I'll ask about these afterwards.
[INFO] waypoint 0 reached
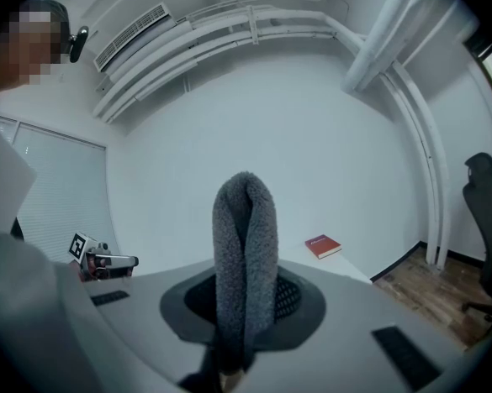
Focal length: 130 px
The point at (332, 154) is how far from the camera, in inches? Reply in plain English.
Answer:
Roughly 36.2 inches from the viewpoint.
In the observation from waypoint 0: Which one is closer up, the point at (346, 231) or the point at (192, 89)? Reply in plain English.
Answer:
Going with the point at (346, 231).
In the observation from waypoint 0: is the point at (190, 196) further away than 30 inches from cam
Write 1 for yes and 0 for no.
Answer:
1
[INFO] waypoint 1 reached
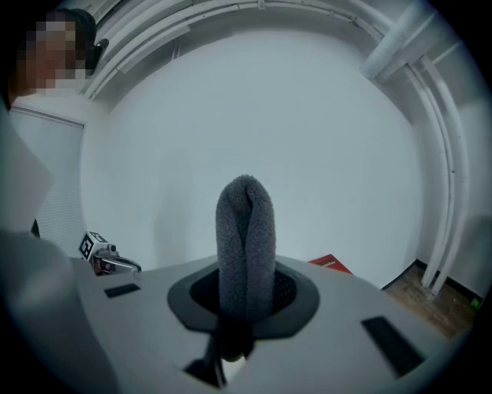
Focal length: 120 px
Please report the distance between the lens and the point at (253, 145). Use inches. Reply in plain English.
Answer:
About 22.5 inches.
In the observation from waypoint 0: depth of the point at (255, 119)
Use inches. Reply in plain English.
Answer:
Looks like 39.9 inches.
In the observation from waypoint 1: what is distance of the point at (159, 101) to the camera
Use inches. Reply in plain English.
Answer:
Looks like 23.8 inches.
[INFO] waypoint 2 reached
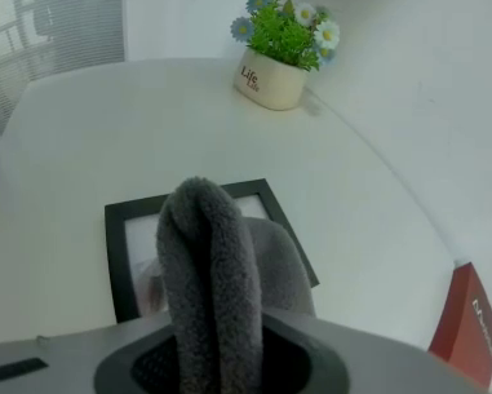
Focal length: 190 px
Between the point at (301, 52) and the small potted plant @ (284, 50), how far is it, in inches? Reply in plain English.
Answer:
It comes to 1.1 inches.
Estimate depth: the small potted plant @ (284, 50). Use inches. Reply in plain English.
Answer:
About 10.6 inches.
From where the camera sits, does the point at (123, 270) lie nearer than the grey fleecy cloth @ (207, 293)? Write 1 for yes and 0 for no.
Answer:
0
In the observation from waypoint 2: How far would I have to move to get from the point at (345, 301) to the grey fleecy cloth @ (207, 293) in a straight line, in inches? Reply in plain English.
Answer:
Roughly 6.2 inches.
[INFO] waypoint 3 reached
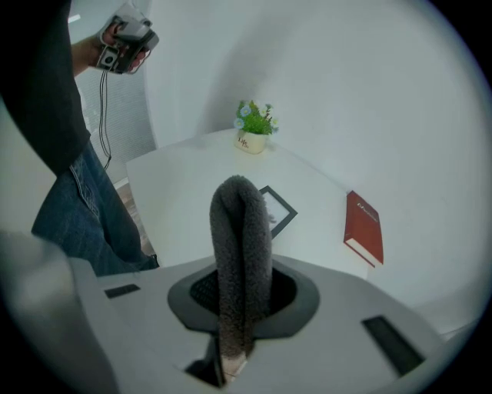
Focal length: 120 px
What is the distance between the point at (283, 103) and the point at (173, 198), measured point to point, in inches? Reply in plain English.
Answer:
I get 22.1 inches.
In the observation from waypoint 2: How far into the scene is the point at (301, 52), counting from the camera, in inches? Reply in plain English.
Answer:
I'd estimate 10.3 inches.
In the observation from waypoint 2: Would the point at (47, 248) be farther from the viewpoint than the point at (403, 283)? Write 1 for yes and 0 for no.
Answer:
0
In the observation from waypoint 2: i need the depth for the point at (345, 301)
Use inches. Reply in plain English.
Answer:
Somewhere near 6.3 inches.
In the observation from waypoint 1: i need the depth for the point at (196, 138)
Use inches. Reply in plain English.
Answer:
Somewhere near 23.3 inches.
